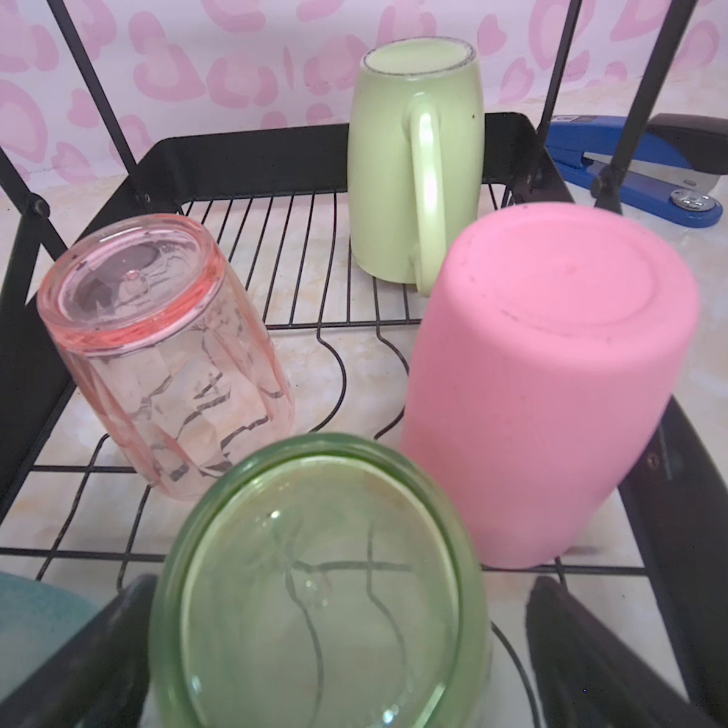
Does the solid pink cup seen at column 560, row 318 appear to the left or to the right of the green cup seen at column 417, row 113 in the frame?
right
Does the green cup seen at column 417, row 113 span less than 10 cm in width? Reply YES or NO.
YES
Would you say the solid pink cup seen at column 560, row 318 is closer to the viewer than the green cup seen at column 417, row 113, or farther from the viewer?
closer
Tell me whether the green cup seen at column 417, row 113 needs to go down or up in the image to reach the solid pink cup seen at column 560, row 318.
down
